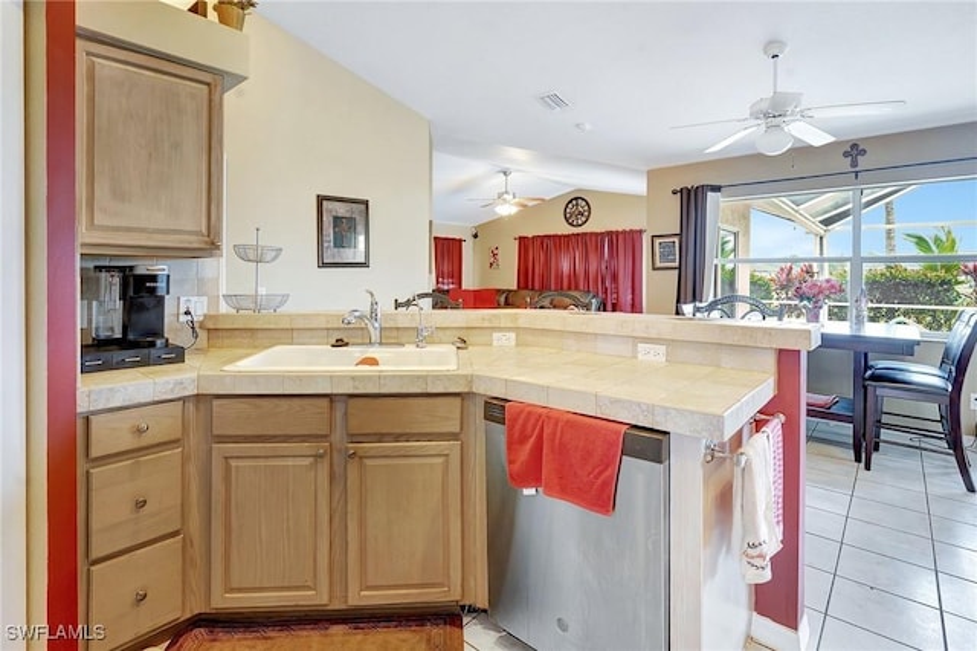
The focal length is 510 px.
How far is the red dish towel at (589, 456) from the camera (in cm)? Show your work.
Edges: (589, 416), (574, 505)
True size ~ 24.0 cm
Apparent size = sqrt((589 - 574)**2 + (505 - 416)**2) = 90 px
Distance from the camera = focal length * true size / apparent size = 510 * 24.0 / 90 = 136.0 cm
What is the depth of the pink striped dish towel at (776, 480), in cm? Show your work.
Edges: (778, 414), (778, 543)
True size ~ 38.7 cm
Apparent size = 543 - 414 = 129 px
Distance from the camera = focal length * true size / apparent size = 510 * 38.7 / 129 = 153.0 cm
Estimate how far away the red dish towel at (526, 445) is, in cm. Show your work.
Edges: (526, 403), (520, 489)
True size ~ 25.1 cm
Apparent size = sqrt((526 - 520)**2 + (489 - 403)**2) = 86 px
Distance from the camera = focal length * true size / apparent size = 510 * 25.1 / 86 = 148.8 cm
